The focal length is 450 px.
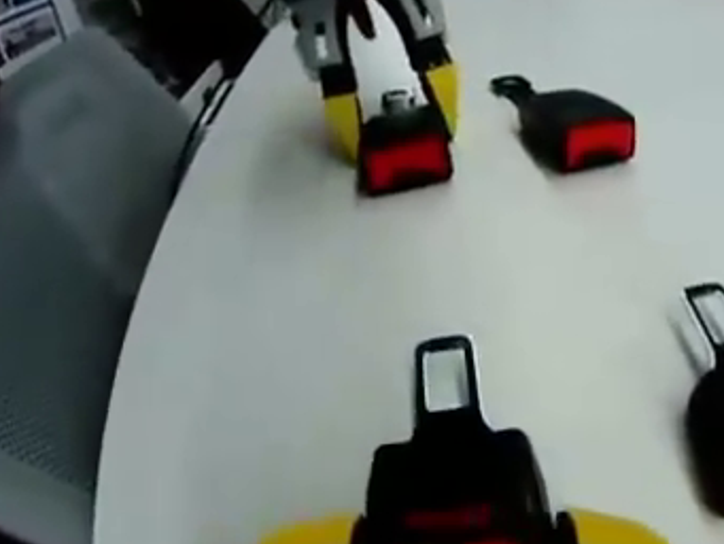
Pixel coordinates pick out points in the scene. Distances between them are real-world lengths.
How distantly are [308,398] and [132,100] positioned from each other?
0.369m

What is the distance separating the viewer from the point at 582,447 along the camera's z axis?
0.403 ft

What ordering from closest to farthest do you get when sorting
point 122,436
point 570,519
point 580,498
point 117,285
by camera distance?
1. point 570,519
2. point 580,498
3. point 122,436
4. point 117,285

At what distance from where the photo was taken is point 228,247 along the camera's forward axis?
26.5cm

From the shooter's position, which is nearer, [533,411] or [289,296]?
[533,411]

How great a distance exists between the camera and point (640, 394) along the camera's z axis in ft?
0.421

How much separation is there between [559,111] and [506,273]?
10.7cm

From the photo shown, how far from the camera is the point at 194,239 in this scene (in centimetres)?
28.6

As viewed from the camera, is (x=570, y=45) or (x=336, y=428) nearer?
(x=336, y=428)

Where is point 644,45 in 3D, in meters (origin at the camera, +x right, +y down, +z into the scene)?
(0.285, -0.256, 0.368)

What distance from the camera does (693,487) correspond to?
3.89 inches

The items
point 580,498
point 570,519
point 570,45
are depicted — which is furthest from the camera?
point 570,45

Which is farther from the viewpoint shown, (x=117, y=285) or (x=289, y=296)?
(x=117, y=285)

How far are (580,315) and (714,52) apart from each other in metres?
0.440

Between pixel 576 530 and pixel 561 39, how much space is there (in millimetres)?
488

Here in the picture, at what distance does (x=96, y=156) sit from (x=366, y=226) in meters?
0.247

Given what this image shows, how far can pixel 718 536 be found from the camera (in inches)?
3.33

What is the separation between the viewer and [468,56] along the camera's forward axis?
410 millimetres

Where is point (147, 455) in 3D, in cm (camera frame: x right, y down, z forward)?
(-9.9, 7.7, 17.3)

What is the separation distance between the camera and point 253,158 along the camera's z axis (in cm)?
35.0

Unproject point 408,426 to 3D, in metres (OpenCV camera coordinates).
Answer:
(0.015, 0.053, 0.149)

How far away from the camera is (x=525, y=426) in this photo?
0.135m

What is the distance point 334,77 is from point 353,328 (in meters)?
0.168
